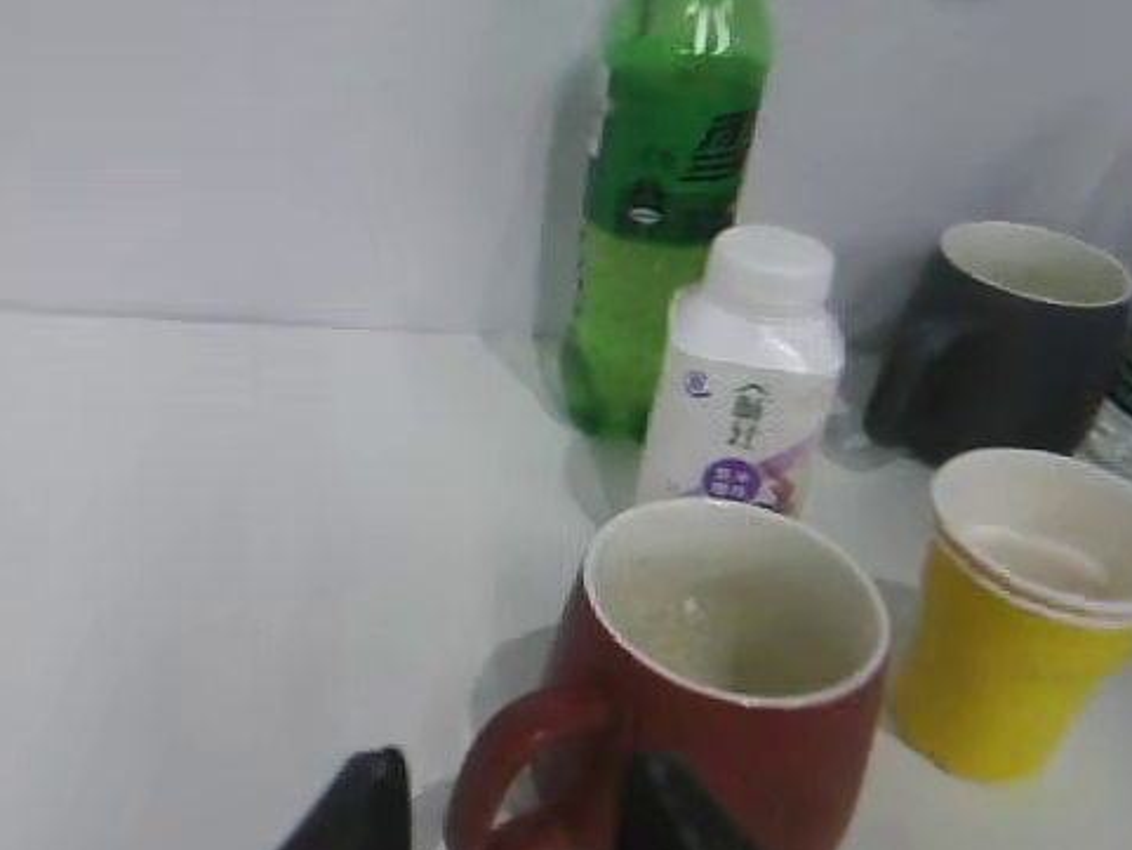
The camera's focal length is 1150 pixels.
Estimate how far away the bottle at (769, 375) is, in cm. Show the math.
True span ≈ 5.5 cm
Endpoints: (667, 357), (834, 388)
Span in pixels = √((834 - 667)² + (388 - 357)²) = 170 px
Distance = focal length · true span / span in pixels = 1150 · 5.5 / 170 = 37.2 cm
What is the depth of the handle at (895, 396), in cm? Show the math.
True span ≈ 5.3 cm
Endpoints: (871, 439), (939, 323)
Span in pixels = √((939 - 871)² + (439 - 323)²) = 134 px
Distance = focal length · true span / span in pixels = 1150 · 5.3 / 134 = 45.5 cm
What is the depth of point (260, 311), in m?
0.556
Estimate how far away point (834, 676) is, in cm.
30.2
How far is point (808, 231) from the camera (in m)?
0.551
